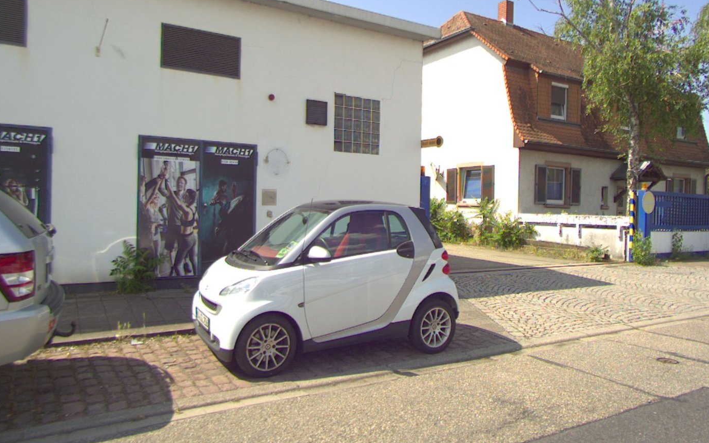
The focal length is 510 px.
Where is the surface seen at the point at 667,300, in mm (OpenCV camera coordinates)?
(5105, 1242, 8392)

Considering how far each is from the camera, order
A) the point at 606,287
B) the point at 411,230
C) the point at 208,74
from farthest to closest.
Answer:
1. the point at 606,287
2. the point at 208,74
3. the point at 411,230

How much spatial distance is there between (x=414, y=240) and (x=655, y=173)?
64.5 ft

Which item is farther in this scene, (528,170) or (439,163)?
(439,163)

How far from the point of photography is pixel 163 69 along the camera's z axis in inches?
295

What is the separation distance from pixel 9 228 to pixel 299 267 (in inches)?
89.8

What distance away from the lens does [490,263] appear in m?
12.3

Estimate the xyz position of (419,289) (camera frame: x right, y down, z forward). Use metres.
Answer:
(0.68, 0.68, 5.31)

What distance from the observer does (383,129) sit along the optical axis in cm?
961

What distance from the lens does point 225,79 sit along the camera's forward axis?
26.1 feet

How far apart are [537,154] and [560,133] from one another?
128cm

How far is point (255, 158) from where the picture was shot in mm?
8278

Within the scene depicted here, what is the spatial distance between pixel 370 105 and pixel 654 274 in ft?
24.0

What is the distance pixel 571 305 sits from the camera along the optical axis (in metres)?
7.77

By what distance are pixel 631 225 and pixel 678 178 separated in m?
12.6

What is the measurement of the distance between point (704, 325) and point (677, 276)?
503 centimetres

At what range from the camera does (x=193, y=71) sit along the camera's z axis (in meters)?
7.74

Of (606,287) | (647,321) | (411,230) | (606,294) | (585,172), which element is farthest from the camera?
(585,172)

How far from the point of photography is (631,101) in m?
15.6

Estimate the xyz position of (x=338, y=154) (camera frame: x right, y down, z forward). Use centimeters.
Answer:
(-30, -116, 909)

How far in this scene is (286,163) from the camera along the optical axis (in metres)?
8.58

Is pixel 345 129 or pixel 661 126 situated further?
pixel 661 126

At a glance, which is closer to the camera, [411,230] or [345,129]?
[411,230]
